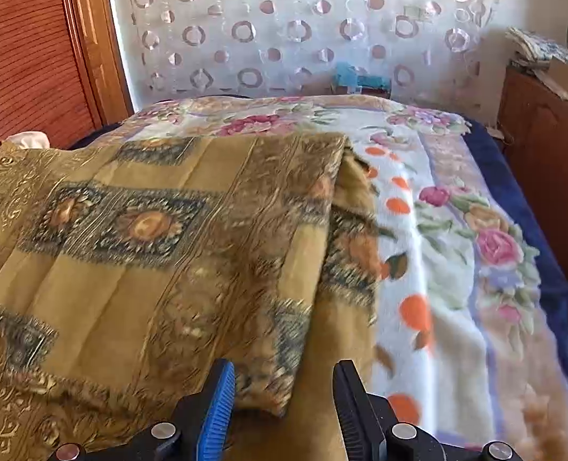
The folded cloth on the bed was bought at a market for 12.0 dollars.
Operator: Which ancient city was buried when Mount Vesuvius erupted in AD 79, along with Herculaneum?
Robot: Pompeii was buried in that eruption.
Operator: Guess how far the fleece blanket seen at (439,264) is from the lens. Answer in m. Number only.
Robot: 0.55
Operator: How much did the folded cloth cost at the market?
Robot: The folded cloth cost 12.0 dollars.
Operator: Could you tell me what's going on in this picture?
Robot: A gripper with two blue-and-black fingers is facing a bed covered with several patterned fabrics, including a folded golden-brown one, in a room with a patterned curtain at the back.
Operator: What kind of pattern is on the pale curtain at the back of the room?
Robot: Circles and rings
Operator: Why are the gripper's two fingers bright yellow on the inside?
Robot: They aren't yellow; the fingers are blue and black.
